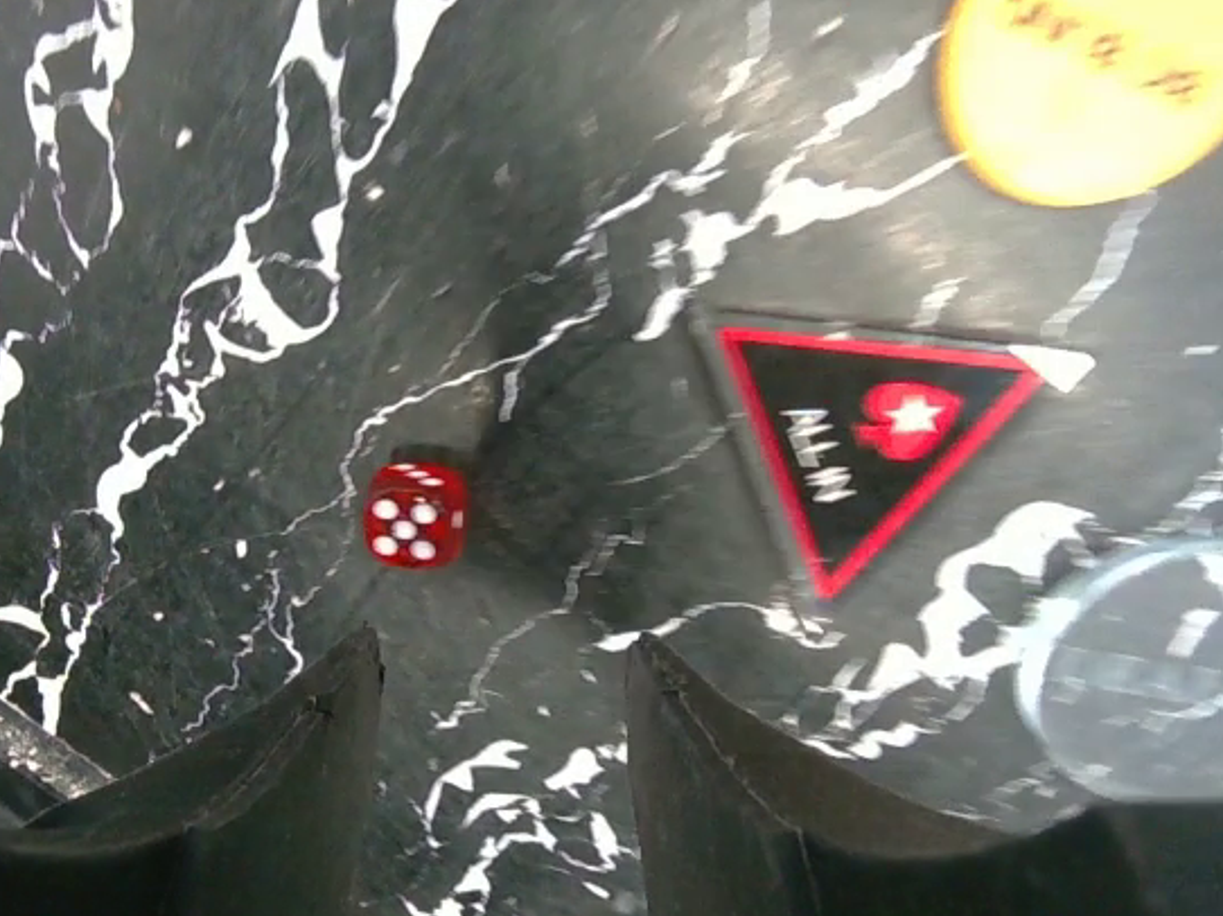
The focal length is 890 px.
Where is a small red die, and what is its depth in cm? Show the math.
Position in the image: (414, 517)
Edge pixels: (415, 463), (415, 567)
Span in the image = 567 - 463 = 104 px
True span: about 2.1 cm
Distance = focal length * true span / span in the image = 890 * 2.1 / 104 = 18.0 cm
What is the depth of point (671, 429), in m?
0.18
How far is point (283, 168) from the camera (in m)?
0.17
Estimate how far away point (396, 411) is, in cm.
18.5
